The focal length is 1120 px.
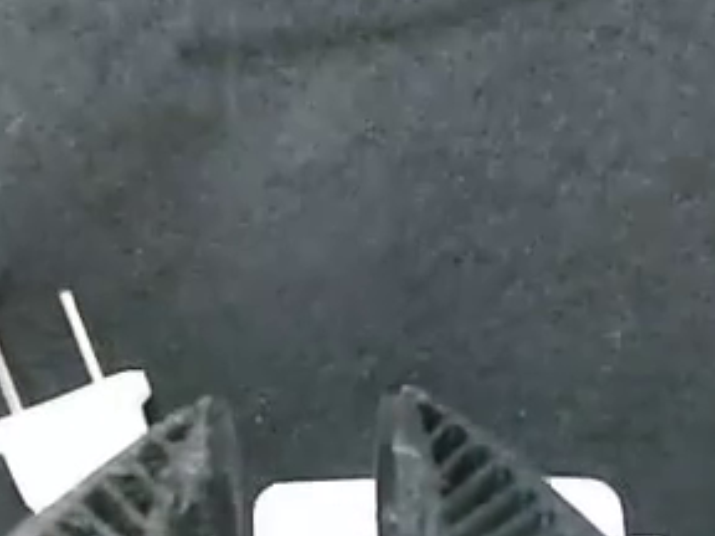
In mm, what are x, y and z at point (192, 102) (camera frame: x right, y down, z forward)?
(-26, -26, 180)

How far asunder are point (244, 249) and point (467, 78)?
0.044 m

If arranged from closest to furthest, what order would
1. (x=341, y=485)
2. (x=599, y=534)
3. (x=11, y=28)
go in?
(x=599, y=534), (x=341, y=485), (x=11, y=28)

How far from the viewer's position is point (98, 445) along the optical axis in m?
0.167

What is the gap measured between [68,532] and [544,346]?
0.085 metres

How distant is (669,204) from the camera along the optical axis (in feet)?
0.561

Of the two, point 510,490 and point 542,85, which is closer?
point 510,490

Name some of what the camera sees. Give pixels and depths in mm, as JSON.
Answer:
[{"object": "loose two-prong plug", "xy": [68, 430], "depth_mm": 168}]

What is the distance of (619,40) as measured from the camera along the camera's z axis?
17.7 cm

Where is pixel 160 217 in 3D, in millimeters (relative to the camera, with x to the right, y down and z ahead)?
(-31, -8, 176)

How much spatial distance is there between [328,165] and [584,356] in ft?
0.160

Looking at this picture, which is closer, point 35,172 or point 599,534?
point 599,534

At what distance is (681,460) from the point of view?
163 mm

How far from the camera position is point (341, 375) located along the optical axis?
0.553 feet

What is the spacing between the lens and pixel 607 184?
0.172m

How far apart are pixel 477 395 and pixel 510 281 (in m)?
0.018

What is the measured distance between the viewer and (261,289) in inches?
6.79

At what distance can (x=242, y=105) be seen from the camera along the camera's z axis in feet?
0.588
